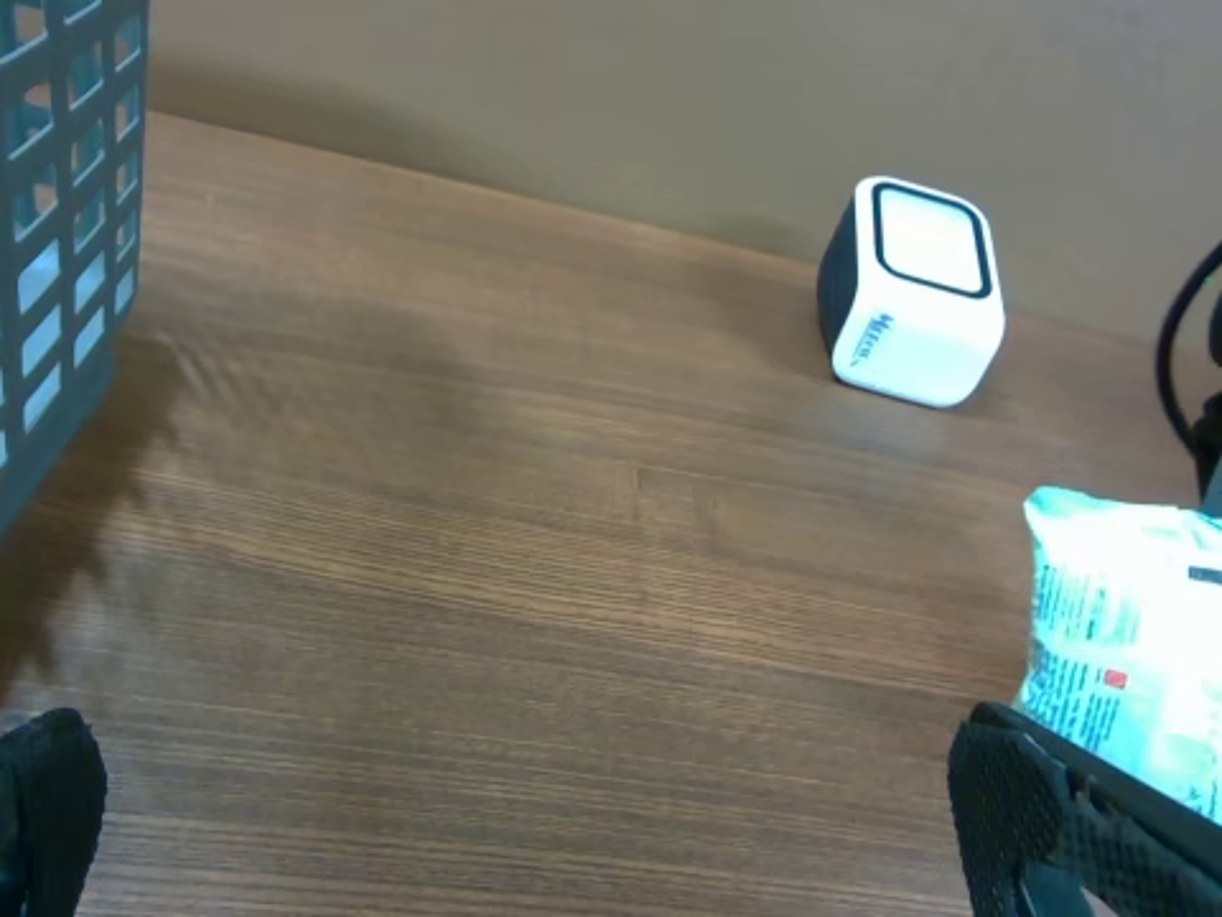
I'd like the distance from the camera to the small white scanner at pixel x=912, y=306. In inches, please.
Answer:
~18.0 in
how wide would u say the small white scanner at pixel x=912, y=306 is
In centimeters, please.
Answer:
~11.6 cm
